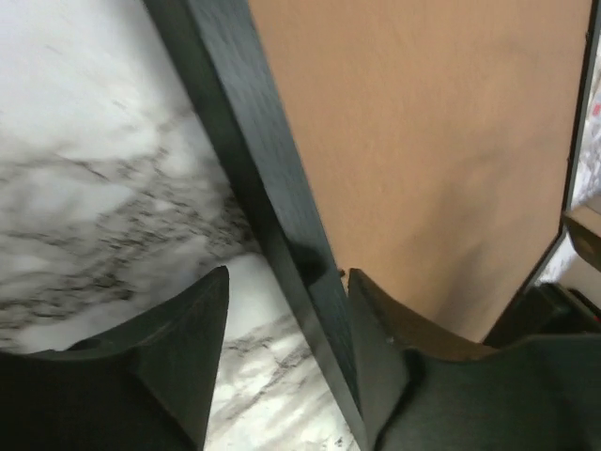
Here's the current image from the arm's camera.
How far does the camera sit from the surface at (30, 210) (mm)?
I'd say 103 mm.

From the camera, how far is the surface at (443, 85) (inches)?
It's about 8.2 in away.

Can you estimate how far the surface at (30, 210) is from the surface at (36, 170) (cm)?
I get 1.2 cm.

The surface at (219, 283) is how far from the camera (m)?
I'd estimate 0.125 m.

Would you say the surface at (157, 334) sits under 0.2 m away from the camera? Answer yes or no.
yes

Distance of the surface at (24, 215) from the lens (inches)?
Its depth is about 4.0 in.

